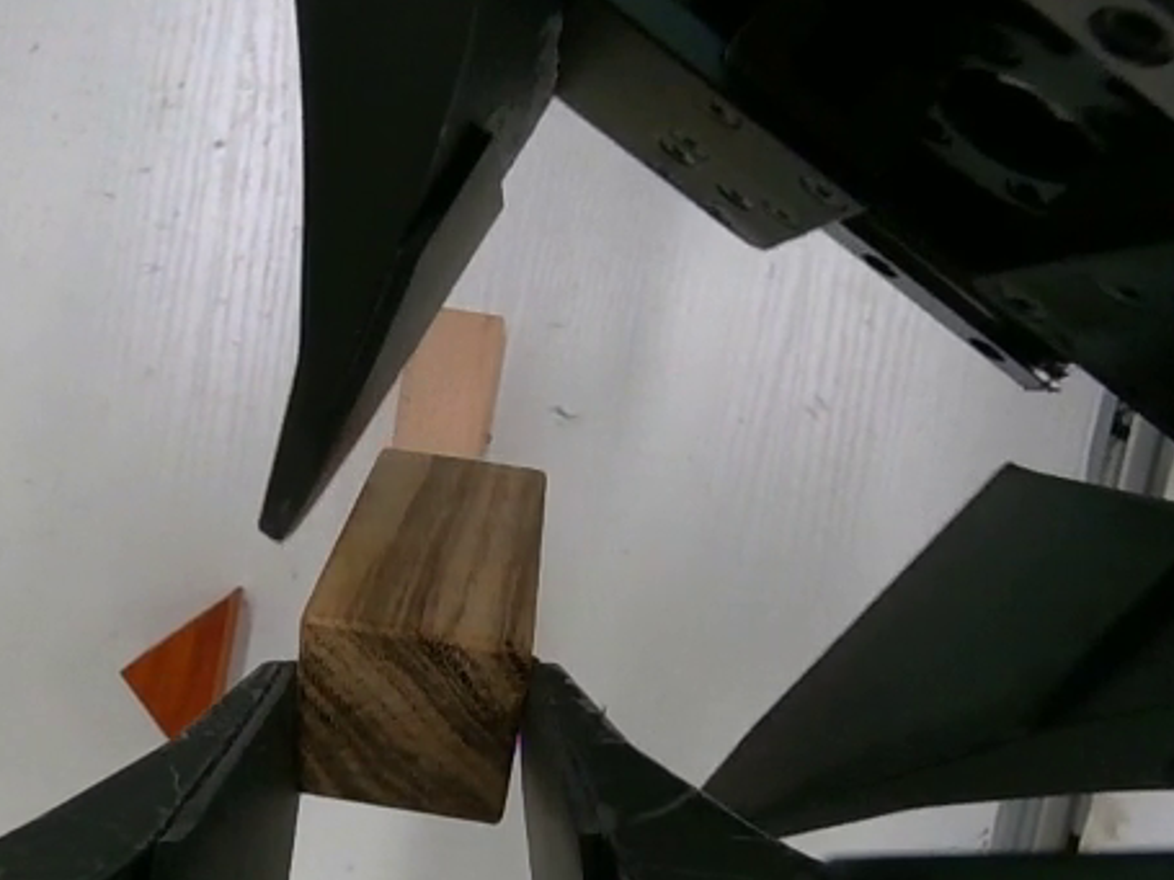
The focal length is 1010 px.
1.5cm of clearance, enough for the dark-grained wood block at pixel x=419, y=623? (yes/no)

No

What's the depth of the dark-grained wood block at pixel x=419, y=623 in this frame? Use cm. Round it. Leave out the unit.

13

